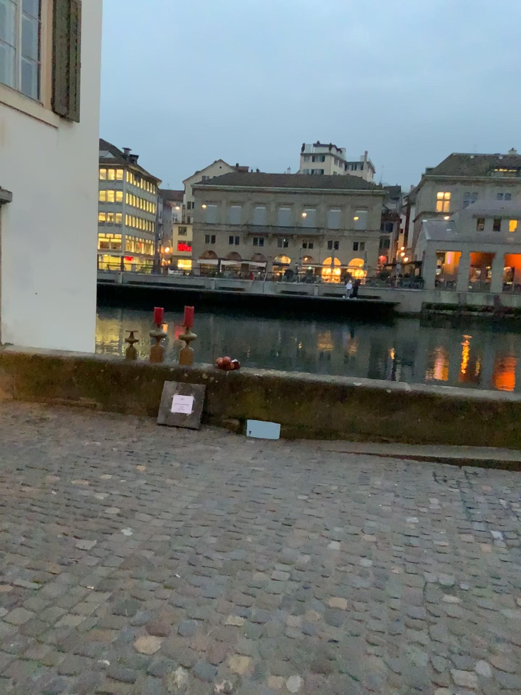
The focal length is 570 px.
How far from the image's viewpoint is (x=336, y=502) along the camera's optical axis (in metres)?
3.85

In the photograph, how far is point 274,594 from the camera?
8.45ft

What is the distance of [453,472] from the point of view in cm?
486

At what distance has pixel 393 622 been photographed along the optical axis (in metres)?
2.41

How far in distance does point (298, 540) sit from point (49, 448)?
2.44 m

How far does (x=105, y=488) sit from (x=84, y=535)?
0.72m

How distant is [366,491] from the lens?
162 inches

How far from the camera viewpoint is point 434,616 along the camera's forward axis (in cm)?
247

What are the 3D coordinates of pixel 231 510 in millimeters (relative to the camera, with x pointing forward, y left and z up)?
(3586, 180, -1064)

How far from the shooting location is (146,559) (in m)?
2.87

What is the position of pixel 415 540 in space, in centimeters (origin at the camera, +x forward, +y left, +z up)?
(327, -89, -114)

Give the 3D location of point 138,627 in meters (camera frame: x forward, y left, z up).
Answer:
(2.25, 0.47, -1.13)

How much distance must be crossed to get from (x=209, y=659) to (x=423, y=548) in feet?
5.04

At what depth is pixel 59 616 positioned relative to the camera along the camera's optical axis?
233 centimetres

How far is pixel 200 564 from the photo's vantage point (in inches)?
111
